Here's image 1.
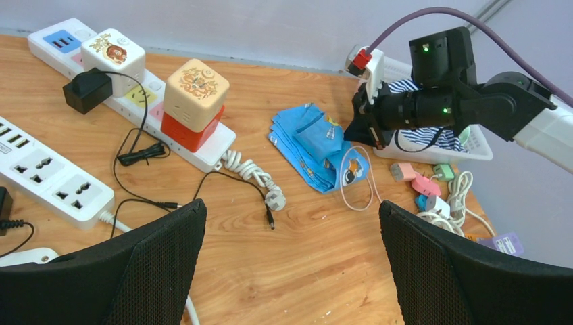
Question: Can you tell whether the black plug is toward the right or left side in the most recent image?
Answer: left

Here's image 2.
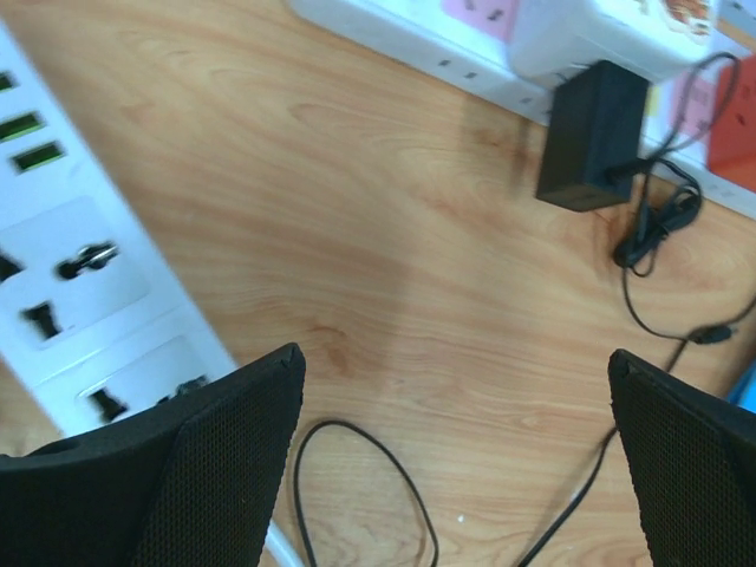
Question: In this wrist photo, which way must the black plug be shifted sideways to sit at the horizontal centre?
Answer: left

